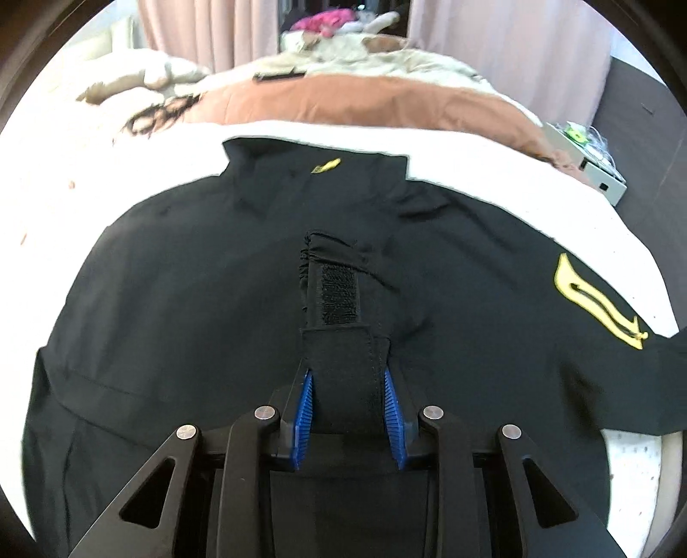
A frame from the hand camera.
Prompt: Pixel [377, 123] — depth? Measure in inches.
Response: 16.4

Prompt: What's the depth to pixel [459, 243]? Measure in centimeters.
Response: 25.5

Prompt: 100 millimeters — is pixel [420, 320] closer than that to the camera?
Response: No

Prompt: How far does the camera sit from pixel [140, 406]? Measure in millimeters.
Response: 148

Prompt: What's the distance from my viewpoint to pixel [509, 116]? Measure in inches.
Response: 16.5

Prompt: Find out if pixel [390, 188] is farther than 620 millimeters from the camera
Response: No

